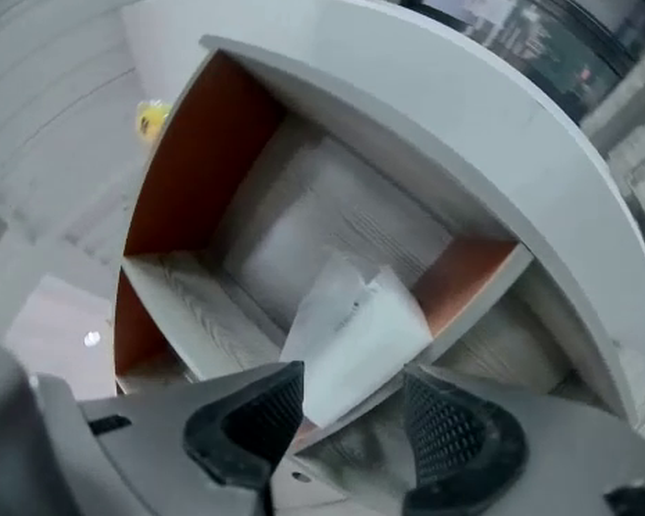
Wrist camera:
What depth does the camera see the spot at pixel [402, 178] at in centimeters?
17.2
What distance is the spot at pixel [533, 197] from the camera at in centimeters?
16.7
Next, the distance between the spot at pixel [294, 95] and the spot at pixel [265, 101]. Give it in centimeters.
7.9
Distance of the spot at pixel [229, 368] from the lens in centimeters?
19.1
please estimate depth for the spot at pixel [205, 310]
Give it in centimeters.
23.1
